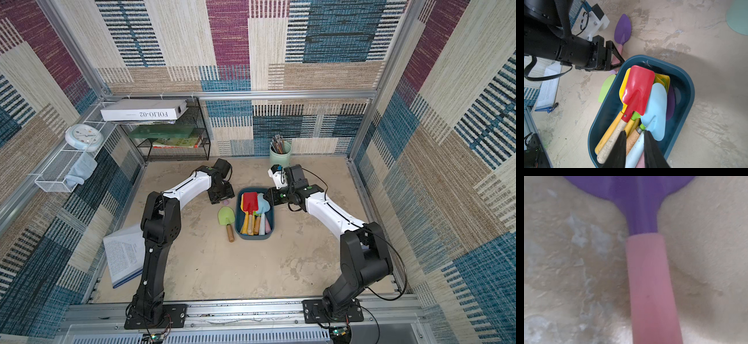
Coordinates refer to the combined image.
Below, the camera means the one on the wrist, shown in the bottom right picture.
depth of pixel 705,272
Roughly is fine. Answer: about 9 cm
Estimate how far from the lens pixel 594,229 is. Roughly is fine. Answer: about 9 cm
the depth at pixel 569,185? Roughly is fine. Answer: about 9 cm
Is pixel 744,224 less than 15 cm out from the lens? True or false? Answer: true
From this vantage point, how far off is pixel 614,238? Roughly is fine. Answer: about 9 cm
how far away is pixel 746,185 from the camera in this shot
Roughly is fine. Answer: about 9 cm
